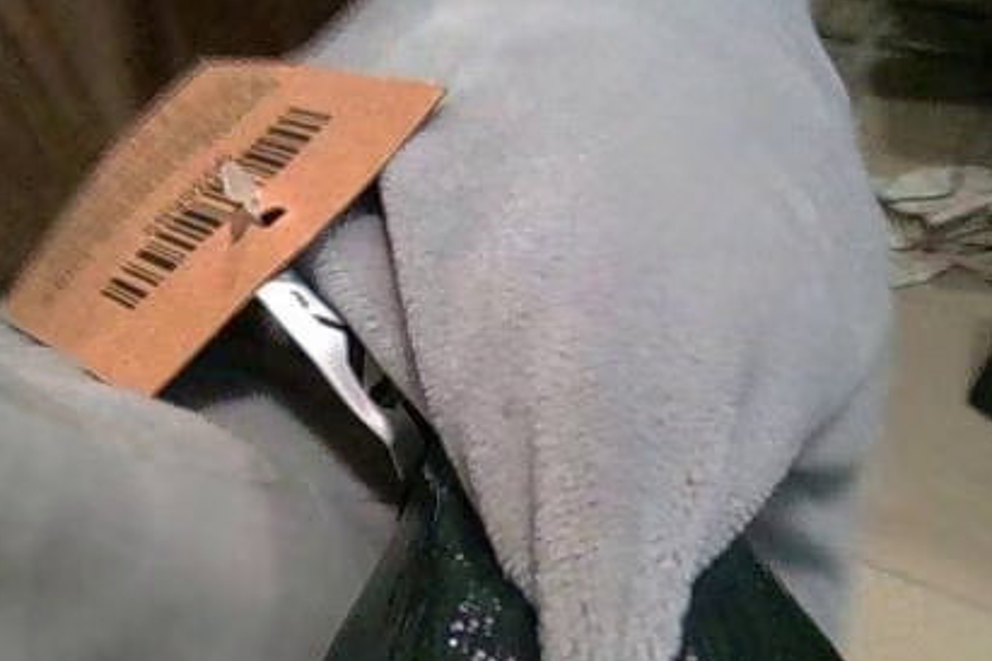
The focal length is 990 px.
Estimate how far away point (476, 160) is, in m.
0.10
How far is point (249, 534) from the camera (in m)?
0.10
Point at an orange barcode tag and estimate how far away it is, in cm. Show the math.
Location: (220, 208)
Edge pixels: (54, 349), (334, 73)
Span in the image = sqrt((334 - 54)^2 + (349 - 73)^2) = 393 px
True span: about 5.2 cm
Distance from the camera = focal length * true span / span in the image = 990 * 5.2 / 393 = 13.1 cm
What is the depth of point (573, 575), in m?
0.07
